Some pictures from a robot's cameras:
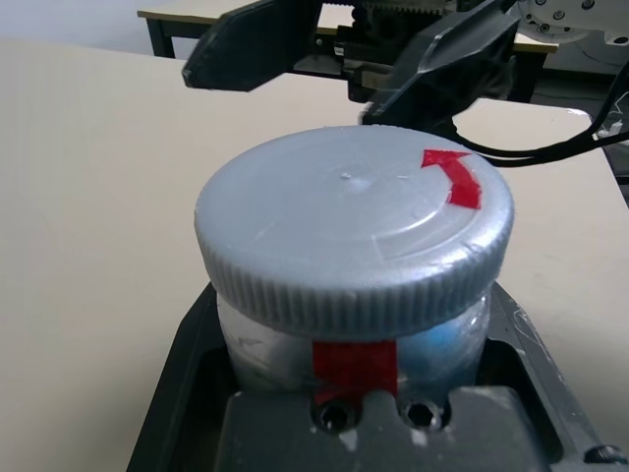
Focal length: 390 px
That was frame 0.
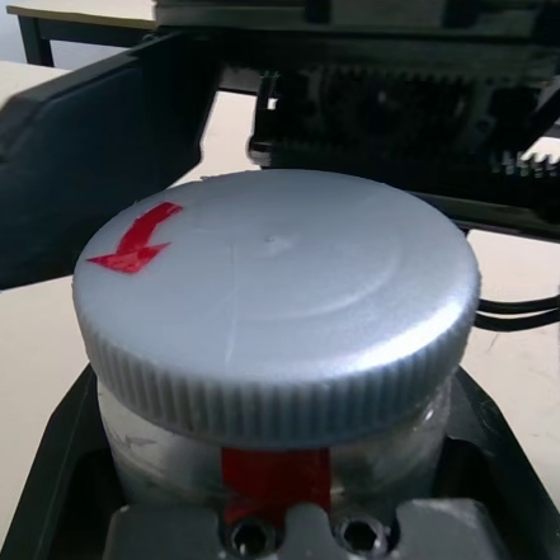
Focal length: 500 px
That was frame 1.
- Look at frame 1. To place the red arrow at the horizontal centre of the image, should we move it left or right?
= right
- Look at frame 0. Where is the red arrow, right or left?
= right
